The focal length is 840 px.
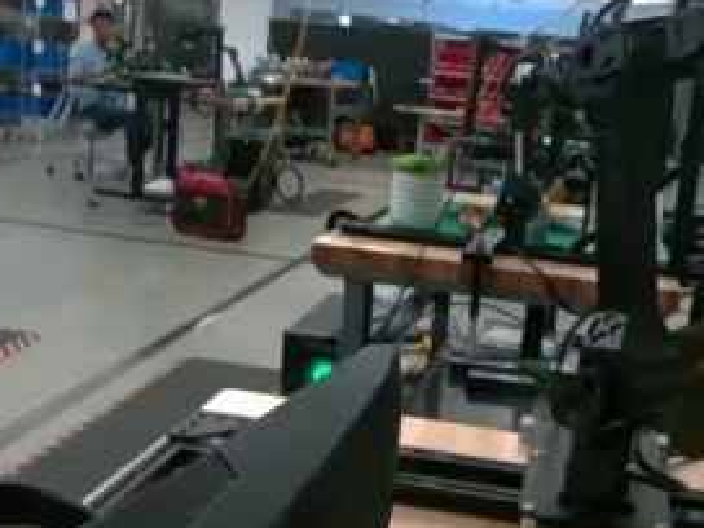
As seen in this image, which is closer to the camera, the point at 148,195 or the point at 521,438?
the point at 521,438

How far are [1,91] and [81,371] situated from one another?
142.40 inches

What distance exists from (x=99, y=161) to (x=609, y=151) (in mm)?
6394

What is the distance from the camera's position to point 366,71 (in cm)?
580.4

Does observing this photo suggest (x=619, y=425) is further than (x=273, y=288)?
No

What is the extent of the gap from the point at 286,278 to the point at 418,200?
2702 mm

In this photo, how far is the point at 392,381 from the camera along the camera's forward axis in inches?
3.85

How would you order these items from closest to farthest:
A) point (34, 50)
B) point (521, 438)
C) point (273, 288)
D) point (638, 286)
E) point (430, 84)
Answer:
1. point (638, 286)
2. point (521, 438)
3. point (273, 288)
4. point (430, 84)
5. point (34, 50)

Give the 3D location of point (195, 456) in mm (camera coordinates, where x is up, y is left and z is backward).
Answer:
(-170, 133, -781)

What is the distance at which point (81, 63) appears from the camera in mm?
6117

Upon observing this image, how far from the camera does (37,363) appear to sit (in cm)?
339.7

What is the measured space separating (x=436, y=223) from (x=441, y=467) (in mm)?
1316

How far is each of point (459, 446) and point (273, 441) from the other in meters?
0.760

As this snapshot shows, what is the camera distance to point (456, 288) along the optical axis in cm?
177.4

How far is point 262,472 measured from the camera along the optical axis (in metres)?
0.072

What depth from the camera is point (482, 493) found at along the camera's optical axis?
0.723 meters

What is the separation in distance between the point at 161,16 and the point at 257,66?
693 mm

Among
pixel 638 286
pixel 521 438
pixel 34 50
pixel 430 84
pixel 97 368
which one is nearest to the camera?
pixel 638 286

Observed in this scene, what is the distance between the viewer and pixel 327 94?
19.450ft

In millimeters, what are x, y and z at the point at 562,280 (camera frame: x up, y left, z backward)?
(-35, -426, -1651)

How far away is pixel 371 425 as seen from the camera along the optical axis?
0.290 feet

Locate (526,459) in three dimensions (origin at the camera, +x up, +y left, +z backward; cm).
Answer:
(-18.1, -16.2, -76.4)

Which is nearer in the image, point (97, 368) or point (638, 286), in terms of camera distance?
point (638, 286)
